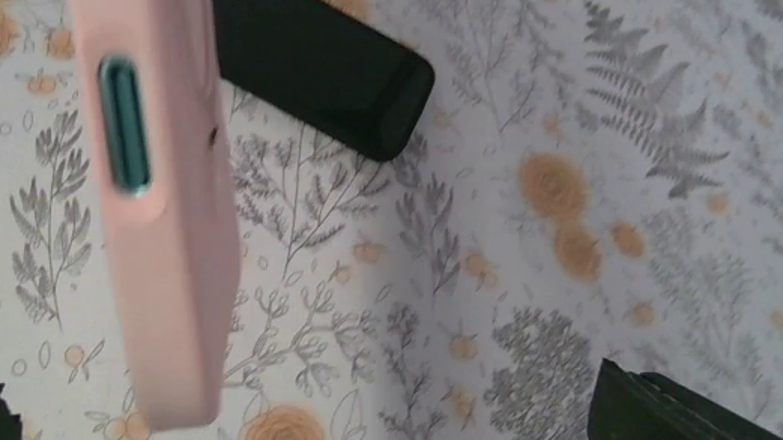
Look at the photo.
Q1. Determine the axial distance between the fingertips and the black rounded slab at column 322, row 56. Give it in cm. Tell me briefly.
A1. 29.3 cm forward.

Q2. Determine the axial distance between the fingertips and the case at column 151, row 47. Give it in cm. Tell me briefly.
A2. 1.2 cm forward.

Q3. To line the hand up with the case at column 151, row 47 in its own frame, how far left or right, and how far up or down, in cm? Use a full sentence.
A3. Move the gripper 2.3 cm to the left and 5.2 cm up.

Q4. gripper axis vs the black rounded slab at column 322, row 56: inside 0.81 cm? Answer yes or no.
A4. no

